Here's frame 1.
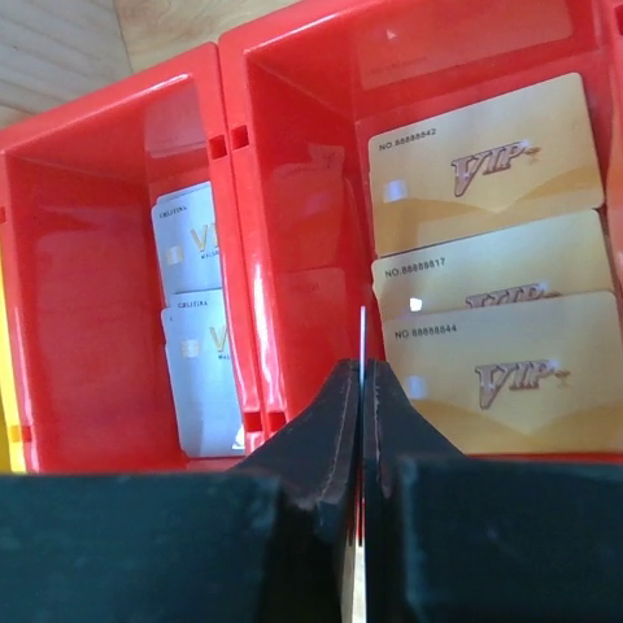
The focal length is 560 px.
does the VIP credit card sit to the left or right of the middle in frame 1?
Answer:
right
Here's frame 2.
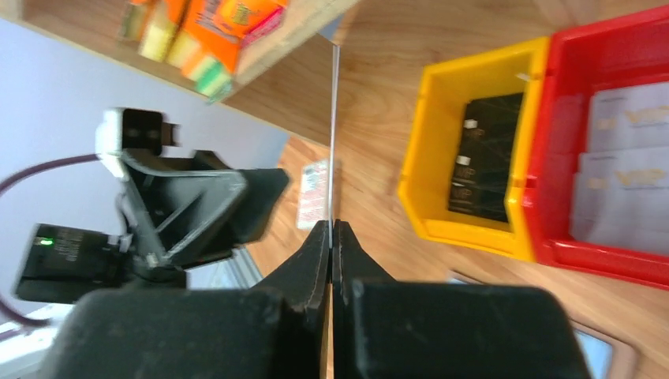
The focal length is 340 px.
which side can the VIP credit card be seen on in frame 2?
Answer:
right
